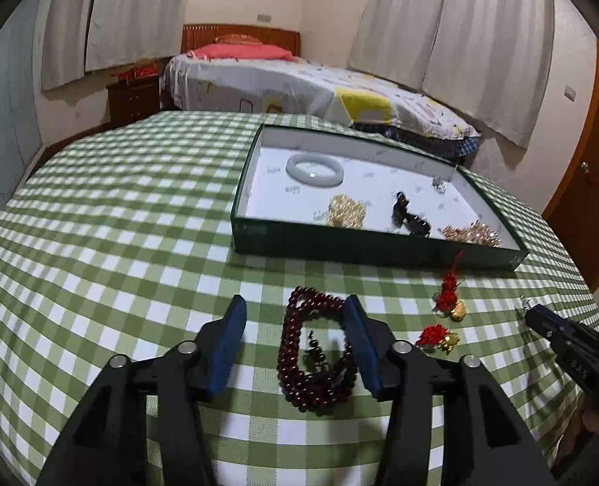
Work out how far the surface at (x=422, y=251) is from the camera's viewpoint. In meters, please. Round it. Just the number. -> 0.18
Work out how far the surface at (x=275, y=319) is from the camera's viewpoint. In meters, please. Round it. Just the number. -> 0.15
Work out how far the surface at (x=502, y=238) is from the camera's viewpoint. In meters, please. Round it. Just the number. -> 0.24
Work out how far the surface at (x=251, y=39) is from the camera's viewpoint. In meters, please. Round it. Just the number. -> 1.58
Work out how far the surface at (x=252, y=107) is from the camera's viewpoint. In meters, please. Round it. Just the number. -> 0.74
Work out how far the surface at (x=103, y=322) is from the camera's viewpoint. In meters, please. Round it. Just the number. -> 0.11
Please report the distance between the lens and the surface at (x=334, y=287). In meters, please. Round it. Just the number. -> 0.17
